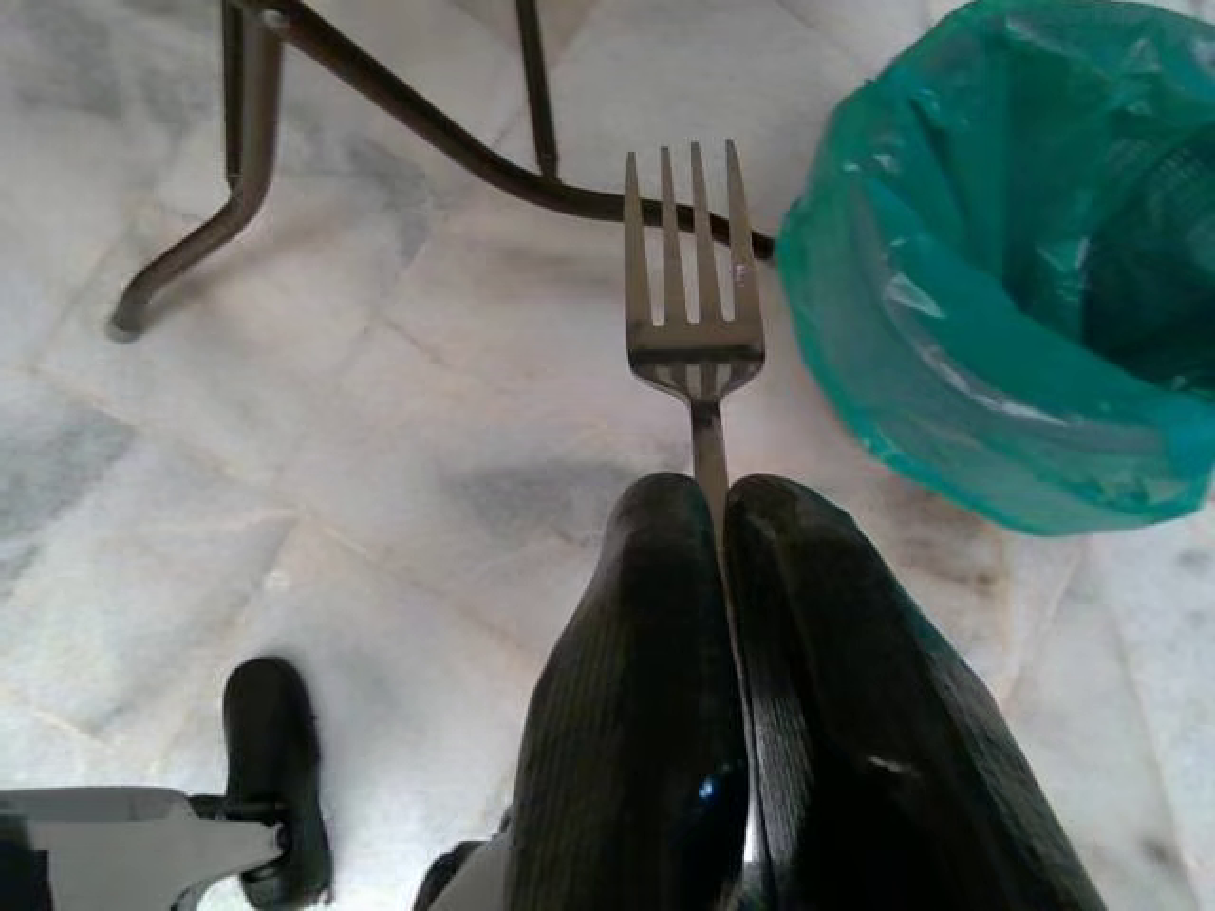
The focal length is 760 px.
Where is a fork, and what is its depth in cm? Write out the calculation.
Pixel: (697, 361)
Edge pixels: (629, 353), (762, 341)
Span in the image = sqrt((762 - 629)^2 + (353 - 341)^2) = 134 px
Real span ≈ 2.3 cm
Depth = focal length * real span / span in the image = 760 * 2.3 / 134 = 13.0 cm
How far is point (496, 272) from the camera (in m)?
0.720
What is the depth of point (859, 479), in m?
0.671
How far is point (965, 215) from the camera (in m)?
0.456
